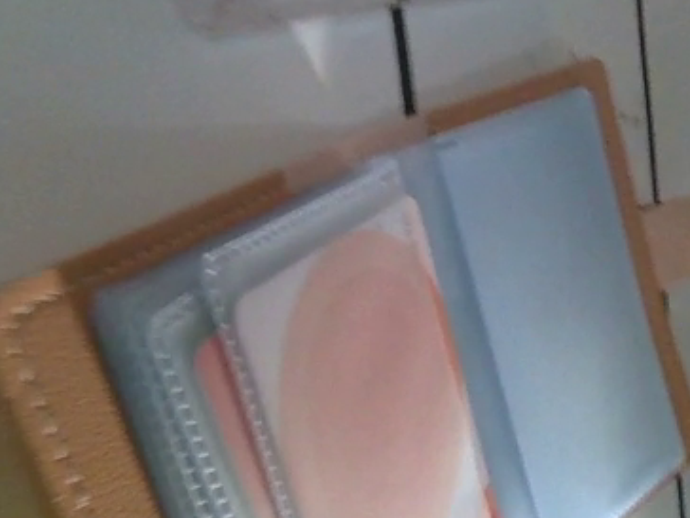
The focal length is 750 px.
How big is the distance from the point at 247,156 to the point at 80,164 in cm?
2.8

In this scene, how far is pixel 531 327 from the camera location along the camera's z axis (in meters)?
0.155

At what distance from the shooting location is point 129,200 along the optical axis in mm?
110

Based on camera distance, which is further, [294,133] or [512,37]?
[512,37]

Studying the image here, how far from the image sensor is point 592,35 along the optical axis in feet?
0.648

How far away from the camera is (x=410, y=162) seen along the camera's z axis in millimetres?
136

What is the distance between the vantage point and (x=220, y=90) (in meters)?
0.122

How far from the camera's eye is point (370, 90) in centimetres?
14.4

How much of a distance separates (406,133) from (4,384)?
90mm

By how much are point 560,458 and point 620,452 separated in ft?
0.077

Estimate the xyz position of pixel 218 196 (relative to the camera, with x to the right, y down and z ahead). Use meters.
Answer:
(-0.020, -0.010, 0.120)

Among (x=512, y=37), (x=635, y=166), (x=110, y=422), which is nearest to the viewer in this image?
(x=110, y=422)

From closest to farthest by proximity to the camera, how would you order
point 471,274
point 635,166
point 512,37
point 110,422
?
point 110,422 < point 471,274 < point 512,37 < point 635,166

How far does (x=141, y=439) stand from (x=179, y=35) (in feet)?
0.207

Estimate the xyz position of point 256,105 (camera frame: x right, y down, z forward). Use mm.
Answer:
(-15, -25, 126)

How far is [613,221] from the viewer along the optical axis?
176 millimetres

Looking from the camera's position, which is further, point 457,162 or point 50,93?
point 457,162

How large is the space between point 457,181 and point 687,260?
0.079 meters

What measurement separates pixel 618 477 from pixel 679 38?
13.6 centimetres

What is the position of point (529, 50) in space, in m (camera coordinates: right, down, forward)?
(0.043, -0.048, 0.179)

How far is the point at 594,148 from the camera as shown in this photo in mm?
174

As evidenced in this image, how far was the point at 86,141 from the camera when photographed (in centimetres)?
10.7

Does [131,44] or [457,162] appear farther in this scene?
[457,162]
